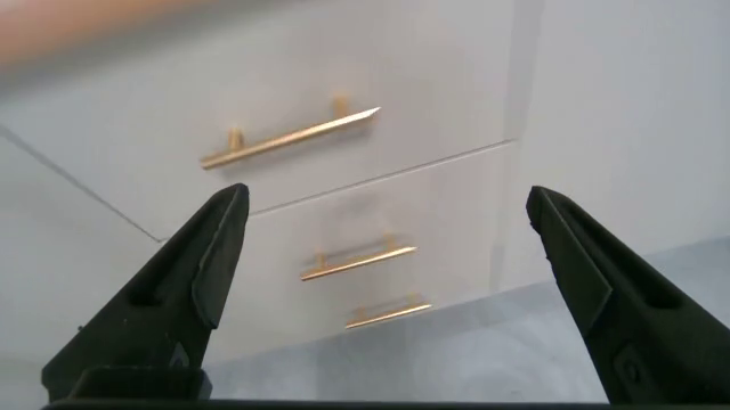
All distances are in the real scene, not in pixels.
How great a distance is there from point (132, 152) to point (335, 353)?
0.72 metres

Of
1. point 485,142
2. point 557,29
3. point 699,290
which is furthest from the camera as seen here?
point 699,290

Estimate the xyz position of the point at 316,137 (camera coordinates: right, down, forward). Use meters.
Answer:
(-0.038, -0.057, 0.319)

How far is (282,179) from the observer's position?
1.203 ft

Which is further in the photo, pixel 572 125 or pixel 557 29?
pixel 572 125

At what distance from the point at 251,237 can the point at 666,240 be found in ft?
2.43

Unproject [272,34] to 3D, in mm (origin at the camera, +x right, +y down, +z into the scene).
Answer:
(-61, -116, 255)

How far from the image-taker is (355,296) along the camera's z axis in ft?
1.96

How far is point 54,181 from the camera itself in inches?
12.48

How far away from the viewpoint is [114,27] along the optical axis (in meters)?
0.23

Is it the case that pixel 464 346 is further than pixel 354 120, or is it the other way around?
pixel 464 346

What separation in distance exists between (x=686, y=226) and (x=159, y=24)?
826 mm

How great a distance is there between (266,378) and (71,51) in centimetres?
84.0

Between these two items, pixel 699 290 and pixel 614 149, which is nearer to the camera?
pixel 614 149

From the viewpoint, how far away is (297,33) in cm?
25.8

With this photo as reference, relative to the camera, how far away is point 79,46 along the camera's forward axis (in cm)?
24.0

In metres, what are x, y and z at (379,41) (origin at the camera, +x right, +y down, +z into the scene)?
(0.013, -0.121, 0.277)

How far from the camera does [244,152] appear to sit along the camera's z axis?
0.31 m

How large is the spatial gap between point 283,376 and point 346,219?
631 mm

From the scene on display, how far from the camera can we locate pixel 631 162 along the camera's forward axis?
1.511 feet

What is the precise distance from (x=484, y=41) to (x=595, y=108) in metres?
0.17

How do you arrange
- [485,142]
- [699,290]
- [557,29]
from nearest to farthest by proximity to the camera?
[557,29] → [485,142] → [699,290]

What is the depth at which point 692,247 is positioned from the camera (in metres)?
0.82
